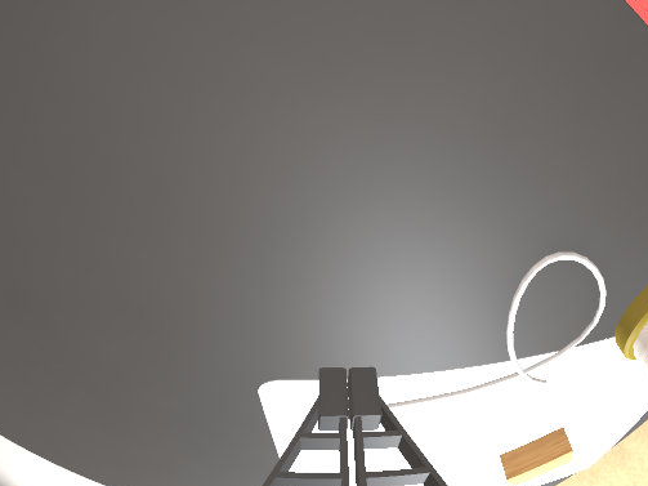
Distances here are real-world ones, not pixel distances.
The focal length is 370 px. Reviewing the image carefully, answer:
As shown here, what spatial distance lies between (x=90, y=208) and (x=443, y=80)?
189mm

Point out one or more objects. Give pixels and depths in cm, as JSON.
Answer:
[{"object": "block", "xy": [536, 456], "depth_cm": 33.0}]

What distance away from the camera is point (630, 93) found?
13.7 centimetres

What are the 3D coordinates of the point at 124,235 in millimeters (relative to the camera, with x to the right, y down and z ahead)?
(-110, -3, 182)

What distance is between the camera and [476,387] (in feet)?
0.854

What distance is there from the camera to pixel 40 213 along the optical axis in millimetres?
174

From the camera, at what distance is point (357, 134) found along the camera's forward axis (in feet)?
0.508

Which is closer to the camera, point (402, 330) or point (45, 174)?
point (45, 174)

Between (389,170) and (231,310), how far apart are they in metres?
0.122

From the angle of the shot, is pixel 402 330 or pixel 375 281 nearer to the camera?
pixel 375 281

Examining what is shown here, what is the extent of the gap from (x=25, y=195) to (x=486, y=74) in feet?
0.838

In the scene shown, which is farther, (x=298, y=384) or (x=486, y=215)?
(x=298, y=384)

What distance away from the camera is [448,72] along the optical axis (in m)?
0.139

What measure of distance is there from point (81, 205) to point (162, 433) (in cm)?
25.6

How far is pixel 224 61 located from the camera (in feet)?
0.445

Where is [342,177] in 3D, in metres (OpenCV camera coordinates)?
(0.008, -0.030, 0.166)

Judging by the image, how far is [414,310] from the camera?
213 mm

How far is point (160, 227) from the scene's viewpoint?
0.590 ft
